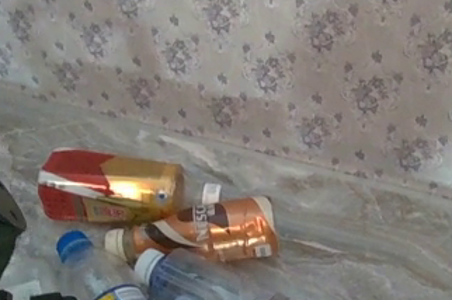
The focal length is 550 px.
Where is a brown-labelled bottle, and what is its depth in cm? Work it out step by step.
Location: (229, 230)
Endpoints: (104, 243), (274, 225)
Size in pixels = √((274 - 104)² + (243 - 225)²) = 171 px
Actual size ≈ 16.4 cm
Distance from the camera = focal length · actual size / size in pixels = 550 · 16.4 / 171 = 52.7 cm
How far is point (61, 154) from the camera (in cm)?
56.5
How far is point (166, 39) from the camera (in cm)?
64.9
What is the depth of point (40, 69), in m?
0.76
